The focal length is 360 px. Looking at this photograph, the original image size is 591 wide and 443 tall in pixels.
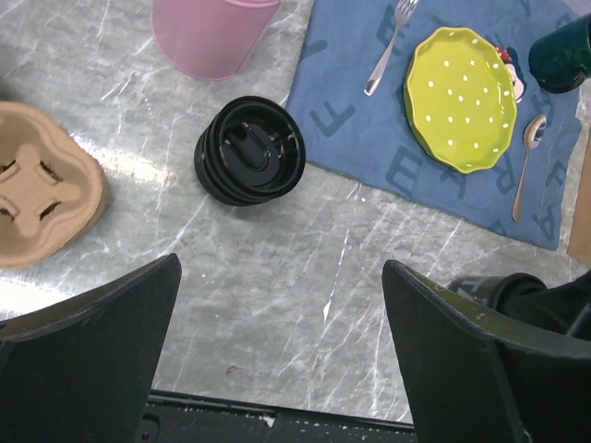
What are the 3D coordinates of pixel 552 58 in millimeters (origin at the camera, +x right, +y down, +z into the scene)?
(387, -247, 535)

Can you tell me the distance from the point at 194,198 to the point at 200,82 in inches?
4.76

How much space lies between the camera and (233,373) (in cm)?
37.9

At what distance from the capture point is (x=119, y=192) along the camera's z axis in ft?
1.12

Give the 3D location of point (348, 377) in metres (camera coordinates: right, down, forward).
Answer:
(0.065, 0.185, 0.432)

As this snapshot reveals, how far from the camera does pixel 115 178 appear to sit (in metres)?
0.34

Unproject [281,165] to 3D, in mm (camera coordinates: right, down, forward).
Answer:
(-12, -55, 340)

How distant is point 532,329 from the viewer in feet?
0.26

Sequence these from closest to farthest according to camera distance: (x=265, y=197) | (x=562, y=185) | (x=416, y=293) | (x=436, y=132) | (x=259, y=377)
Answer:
(x=416, y=293), (x=265, y=197), (x=259, y=377), (x=436, y=132), (x=562, y=185)

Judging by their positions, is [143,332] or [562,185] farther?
[562,185]

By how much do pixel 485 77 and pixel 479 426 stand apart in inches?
22.17

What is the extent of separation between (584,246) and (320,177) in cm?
51.5

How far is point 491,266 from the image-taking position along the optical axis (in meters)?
0.53

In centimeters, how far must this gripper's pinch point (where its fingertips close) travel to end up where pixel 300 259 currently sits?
26.3

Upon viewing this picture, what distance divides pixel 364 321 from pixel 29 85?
420mm

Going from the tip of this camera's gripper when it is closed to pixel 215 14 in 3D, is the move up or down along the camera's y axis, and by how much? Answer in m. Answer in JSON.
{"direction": "up", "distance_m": 0.171}

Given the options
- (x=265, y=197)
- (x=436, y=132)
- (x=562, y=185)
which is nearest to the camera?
(x=265, y=197)

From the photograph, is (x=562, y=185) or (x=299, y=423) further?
(x=562, y=185)

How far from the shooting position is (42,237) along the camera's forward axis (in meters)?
0.26

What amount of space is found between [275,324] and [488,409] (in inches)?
13.47

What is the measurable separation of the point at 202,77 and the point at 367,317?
33.3cm

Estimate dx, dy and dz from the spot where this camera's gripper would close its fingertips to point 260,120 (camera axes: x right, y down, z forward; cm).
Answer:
(-2.5, -11.2, 18.0)

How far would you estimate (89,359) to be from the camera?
0.279 ft

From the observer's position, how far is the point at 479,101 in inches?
20.14

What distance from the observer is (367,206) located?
0.45 metres

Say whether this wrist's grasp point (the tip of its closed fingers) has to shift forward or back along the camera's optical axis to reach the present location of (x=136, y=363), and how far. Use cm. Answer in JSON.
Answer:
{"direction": "back", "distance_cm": 3.9}

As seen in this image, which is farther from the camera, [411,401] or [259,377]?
[259,377]
